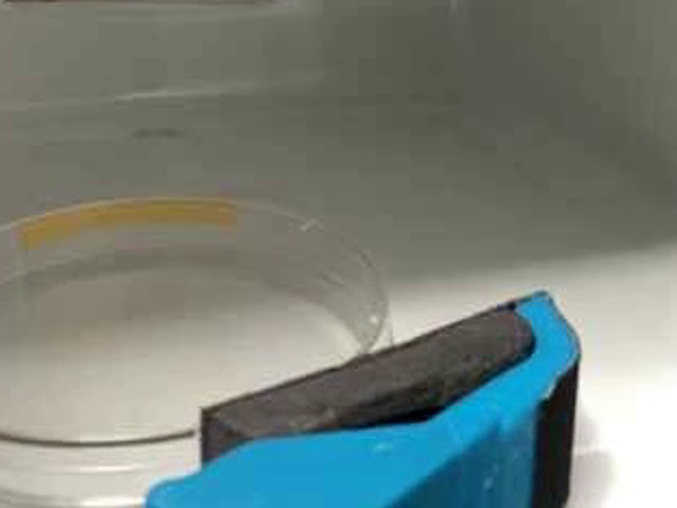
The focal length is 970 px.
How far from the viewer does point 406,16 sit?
38.6 cm

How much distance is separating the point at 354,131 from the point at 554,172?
74mm

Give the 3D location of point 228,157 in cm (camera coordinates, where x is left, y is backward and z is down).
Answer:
(3.5, -31.9, -3.1)

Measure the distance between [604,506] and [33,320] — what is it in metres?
0.127

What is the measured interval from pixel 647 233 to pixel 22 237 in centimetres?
16.4

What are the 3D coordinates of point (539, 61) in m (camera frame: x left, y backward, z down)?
(-0.074, -0.352, -0.071)

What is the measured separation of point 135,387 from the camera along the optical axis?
20.1 centimetres

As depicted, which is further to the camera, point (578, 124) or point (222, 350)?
point (578, 124)

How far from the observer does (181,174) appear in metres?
0.307

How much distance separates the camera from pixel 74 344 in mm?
214

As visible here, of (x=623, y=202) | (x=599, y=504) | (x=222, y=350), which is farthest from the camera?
(x=623, y=202)

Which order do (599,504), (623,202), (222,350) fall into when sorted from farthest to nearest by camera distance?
(623,202), (222,350), (599,504)

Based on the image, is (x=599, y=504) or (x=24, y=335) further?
(x=24, y=335)

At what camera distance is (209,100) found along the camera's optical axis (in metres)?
0.370

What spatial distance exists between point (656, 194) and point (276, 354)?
142mm

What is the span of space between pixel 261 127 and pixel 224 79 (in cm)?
3.9

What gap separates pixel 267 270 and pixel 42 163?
0.111 metres

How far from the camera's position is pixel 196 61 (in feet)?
1.209

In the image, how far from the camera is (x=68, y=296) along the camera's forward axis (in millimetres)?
231

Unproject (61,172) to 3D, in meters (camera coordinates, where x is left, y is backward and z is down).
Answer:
(0.085, -0.308, -0.025)

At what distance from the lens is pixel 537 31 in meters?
0.351

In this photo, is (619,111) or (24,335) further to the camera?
(619,111)

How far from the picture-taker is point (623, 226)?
0.274 meters
